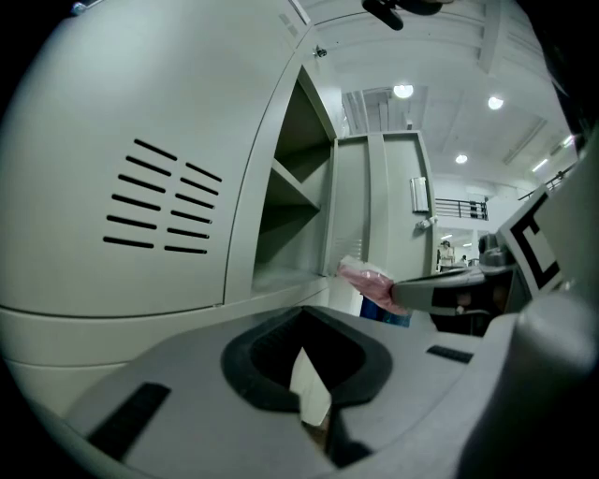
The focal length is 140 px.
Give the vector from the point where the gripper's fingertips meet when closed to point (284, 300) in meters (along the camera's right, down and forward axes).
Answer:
(-0.030, 0.031, 0.073)

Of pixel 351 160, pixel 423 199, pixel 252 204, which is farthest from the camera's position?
pixel 351 160

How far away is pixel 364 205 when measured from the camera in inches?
13.12

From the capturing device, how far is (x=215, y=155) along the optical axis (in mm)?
89

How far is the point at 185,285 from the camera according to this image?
78mm

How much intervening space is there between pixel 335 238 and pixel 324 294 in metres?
0.146

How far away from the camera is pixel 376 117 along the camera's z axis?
8.861ft

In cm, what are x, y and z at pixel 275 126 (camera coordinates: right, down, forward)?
(-2.9, -13.5, 14.2)

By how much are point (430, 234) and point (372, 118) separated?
433.3 centimetres

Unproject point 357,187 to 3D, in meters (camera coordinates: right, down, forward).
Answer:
(0.151, -0.137, 0.348)

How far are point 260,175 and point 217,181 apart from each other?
0.162 ft

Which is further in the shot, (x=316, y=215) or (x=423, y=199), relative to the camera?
(x=316, y=215)

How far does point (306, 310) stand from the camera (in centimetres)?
10.0

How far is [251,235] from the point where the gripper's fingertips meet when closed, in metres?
0.081

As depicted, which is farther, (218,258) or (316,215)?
(316,215)

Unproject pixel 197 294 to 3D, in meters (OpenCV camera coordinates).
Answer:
(-0.074, 0.040, 0.085)

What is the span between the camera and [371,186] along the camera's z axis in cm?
32.0

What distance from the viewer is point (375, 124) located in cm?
297.4

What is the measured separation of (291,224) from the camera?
0.473m

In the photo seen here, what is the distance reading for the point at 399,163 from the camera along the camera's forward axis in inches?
11.85

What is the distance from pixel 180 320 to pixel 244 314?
0.204 feet

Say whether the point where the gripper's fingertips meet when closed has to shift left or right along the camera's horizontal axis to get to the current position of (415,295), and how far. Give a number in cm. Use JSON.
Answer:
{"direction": "right", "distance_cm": 10.6}

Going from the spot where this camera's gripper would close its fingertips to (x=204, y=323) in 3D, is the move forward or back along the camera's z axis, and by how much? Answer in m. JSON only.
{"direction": "back", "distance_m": 0.023}

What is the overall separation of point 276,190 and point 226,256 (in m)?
0.257

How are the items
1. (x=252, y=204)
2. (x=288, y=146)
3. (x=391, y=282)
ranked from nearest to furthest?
1. (x=252, y=204)
2. (x=391, y=282)
3. (x=288, y=146)

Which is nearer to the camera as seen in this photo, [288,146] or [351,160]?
[351,160]
